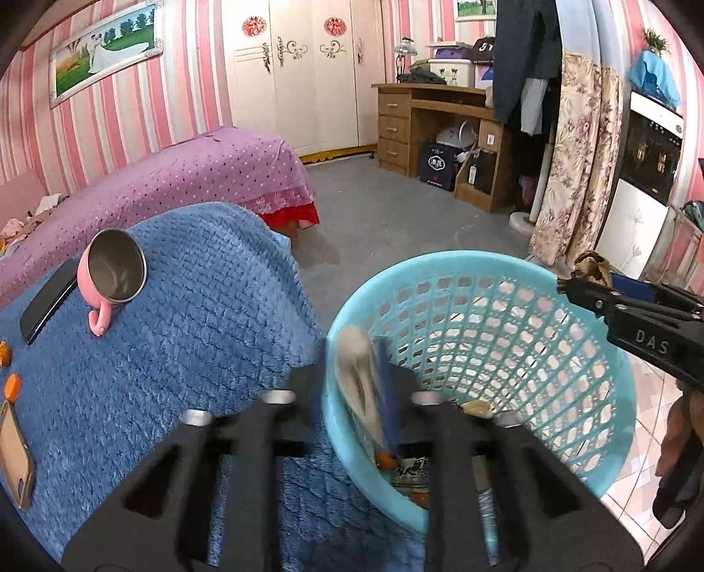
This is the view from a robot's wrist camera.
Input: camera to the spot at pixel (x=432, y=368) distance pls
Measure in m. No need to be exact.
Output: ~0.33 metres
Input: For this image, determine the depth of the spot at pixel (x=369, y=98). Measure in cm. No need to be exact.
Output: ~228 centimetres
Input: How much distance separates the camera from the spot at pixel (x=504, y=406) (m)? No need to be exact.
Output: ~0.29 metres
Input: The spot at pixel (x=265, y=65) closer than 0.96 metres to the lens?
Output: No
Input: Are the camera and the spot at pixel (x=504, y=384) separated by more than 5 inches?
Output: Yes
